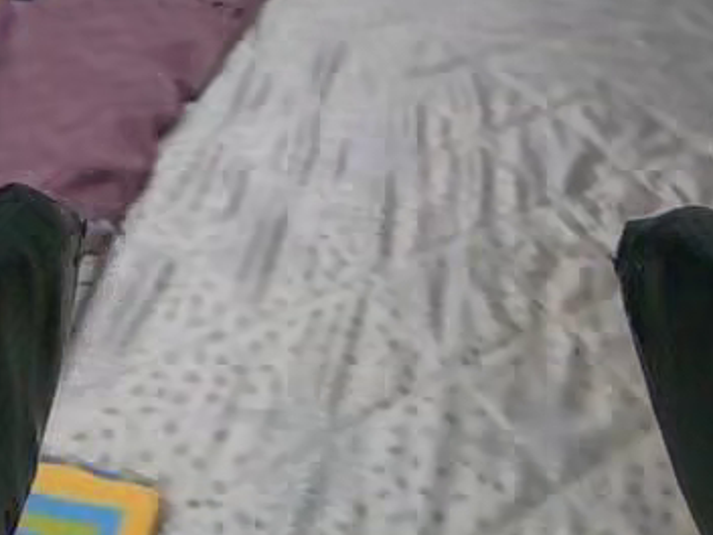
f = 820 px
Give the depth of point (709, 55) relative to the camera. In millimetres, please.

897 mm

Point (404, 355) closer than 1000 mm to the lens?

Yes

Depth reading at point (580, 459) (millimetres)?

525 mm

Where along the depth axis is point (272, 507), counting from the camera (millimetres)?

466 mm

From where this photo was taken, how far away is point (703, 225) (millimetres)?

93 mm

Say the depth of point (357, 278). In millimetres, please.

593 mm

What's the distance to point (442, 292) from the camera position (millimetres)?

598 mm

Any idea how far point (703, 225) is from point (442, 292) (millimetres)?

506 mm

